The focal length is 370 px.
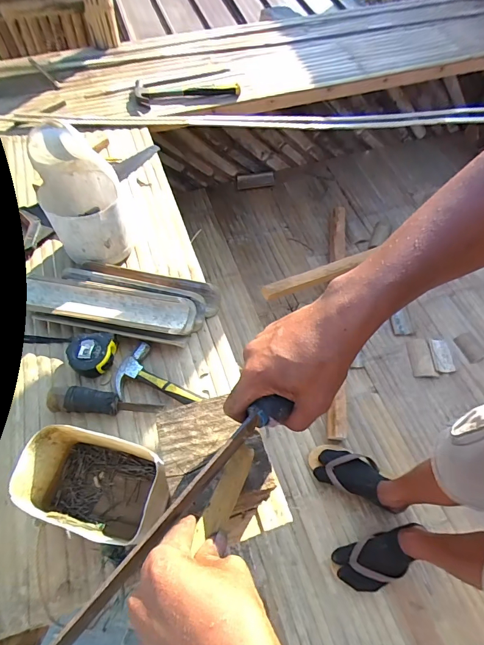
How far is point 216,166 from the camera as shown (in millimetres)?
1553

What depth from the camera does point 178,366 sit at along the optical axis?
0.693 meters

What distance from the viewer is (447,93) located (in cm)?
158.9

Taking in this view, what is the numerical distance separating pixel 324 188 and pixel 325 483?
48.39 inches

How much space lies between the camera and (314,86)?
1.211 metres

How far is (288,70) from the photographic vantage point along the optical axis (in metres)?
1.265

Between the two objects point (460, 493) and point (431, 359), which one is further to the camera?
point (431, 359)

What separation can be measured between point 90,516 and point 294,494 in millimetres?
606

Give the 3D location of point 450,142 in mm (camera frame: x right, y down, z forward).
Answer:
(991, -858, 1751)

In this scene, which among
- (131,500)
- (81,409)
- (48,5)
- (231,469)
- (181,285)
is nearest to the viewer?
(231,469)

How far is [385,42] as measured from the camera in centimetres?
135.7

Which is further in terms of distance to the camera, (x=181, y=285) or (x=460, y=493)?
(x=181, y=285)

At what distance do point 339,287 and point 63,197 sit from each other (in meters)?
0.727

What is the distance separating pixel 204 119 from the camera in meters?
1.113

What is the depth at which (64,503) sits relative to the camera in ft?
1.835

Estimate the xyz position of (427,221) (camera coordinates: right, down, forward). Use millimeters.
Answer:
(134, -73, 266)

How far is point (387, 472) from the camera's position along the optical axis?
3.360 feet

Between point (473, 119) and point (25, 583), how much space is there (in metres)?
1.570

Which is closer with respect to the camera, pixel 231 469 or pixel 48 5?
pixel 231 469

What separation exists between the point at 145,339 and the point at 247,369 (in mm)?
443

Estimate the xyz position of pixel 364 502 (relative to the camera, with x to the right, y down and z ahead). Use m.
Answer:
(0.329, 0.485, 0.990)

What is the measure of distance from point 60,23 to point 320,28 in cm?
109.2

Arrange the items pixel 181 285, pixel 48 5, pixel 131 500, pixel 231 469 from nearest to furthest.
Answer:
1. pixel 231 469
2. pixel 131 500
3. pixel 181 285
4. pixel 48 5
